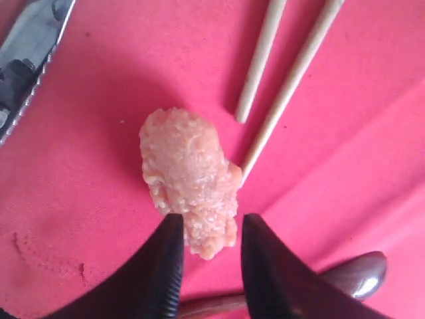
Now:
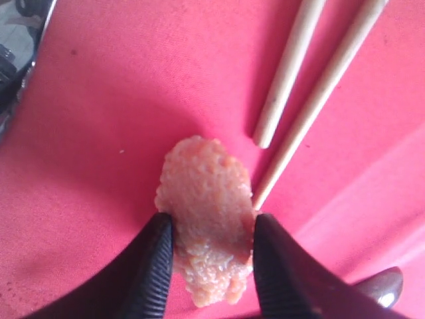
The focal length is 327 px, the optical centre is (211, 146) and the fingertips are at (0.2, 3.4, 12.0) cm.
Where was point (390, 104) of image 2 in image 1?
[356, 91]
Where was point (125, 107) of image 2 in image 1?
[127, 83]
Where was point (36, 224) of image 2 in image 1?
[51, 185]
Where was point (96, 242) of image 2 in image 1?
[100, 204]
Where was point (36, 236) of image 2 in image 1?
[51, 196]
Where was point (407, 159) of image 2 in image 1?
[377, 142]
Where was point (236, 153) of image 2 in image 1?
[218, 126]
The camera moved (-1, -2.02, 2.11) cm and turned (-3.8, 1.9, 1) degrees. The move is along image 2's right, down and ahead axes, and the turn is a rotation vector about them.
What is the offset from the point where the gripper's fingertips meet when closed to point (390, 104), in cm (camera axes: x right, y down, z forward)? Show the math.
In image 1: (356, 91)
Lens distortion: small
Corrected for the turn = (356, 91) rotated by (3.8, -1.9, -1) degrees = (344, 67)
Disparity in x = 344 − 390 = -46 px
Pixels from centre = 344 − 211 = 133 px
Depth = (focal length × move right − pixels from centre × move ahead) ÷ disparity = (327 × (-1) − 133 × 2.11) ÷ (-46) = (-327 − 280.63) ÷ (-46) = -607.63 ÷ (-46) = 13.2 cm
Right of the camera = (x − centre x) × depth ÷ focal length = (390 − 211) × 13.2 ÷ 327 = 7.2 cm
Down from the camera = (y − centre y) × depth ÷ focal length = (104 − 146) × 13.2 ÷ 327 = -1.7 cm
From the fingertips = (right, down, depth) − fingertips = (7.2, -1.7, 13.2) − (0.2, 3.4, 12.0) = (7.0, -5.1, 1.2) cm
Between the fingers? no
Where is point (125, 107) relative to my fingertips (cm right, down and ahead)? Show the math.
In image 1: (127, 83)
Lens distortion: small
Corrected for the turn = (127, 83) rotated by (3.8, -1.9, -1) degrees = (113, 61)
Disparity in y = 61 − 107 = -46 px
Pixels from centre = 61 − 146 = -85 px
Depth = (focal length × move down − pixels from centre × move ahead) ÷ disparity = (327 × (-2.02) − (-85) × 2.11) ÷ (-46) = (-660.54 − (-179.35)) ÷ (-46) = -481.19 ÷ (-46) = 10.5 cm
Right of the camera = (x − centre x) × depth ÷ focal length = (125 − 211) × 10.5 ÷ 327 = -2.8 cm
Down from the camera = (y − centre y) × depth ÷ focal length = (107 − 146) × 10.5 ÷ 327 = -1.3 cm
From the fingertips = (right, down, depth) − fingertips = (-2.8, -1.3, 10.5) − (0.2, 3.4, 12.0) = (-3.0, -4.7, -1.5) cm
Between the fingers? no
